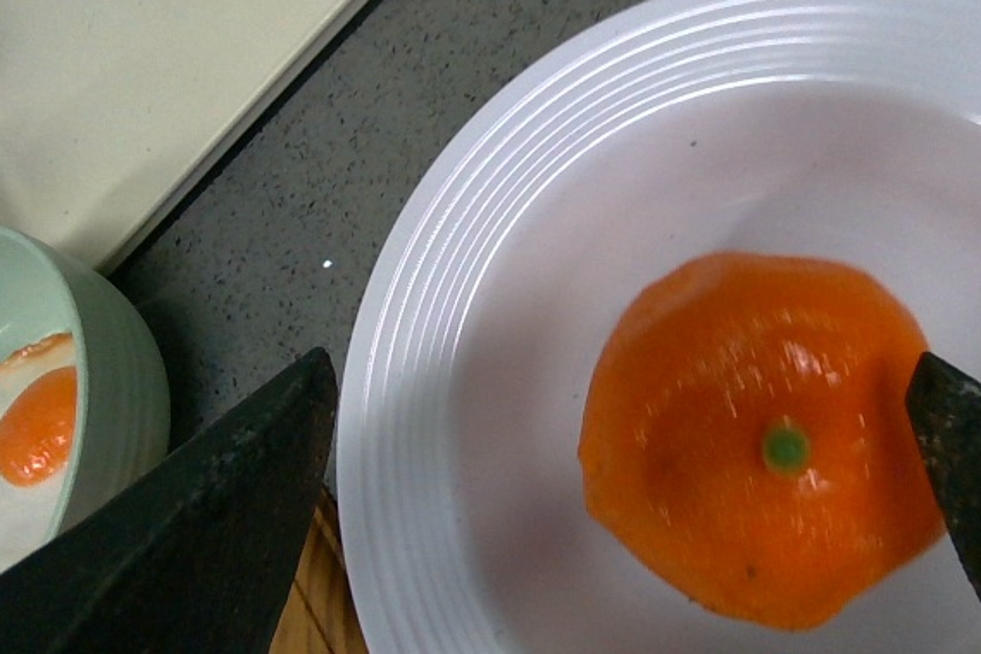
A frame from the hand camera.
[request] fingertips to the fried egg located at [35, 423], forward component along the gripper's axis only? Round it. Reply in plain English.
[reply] Ignoring sideways offset, the fried egg located at [35, 423] is ahead of the fingertips along the gripper's pointing direction by 9 centimetres.
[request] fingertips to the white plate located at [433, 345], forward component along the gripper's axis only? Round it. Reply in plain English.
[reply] Ignoring sideways offset, the white plate located at [433, 345] is ahead of the fingertips along the gripper's pointing direction by 7 centimetres.
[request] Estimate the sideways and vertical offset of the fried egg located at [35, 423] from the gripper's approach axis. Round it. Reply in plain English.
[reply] The sideways and vertical offset from the gripper's axis to the fried egg located at [35, 423] is 18 centimetres to the left and 10 centimetres down.
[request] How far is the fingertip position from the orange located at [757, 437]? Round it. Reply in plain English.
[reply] The separation between the fingertips and the orange located at [757, 437] measures 3 centimetres.
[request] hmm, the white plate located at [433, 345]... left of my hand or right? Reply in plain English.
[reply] Horizontally, the white plate located at [433, 345] is offset from the gripper to the left.
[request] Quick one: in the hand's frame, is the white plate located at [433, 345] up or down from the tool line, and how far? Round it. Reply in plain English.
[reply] The up/down offset of the white plate located at [433, 345] from the tool axis, in the tool frame, is 5 centimetres down.
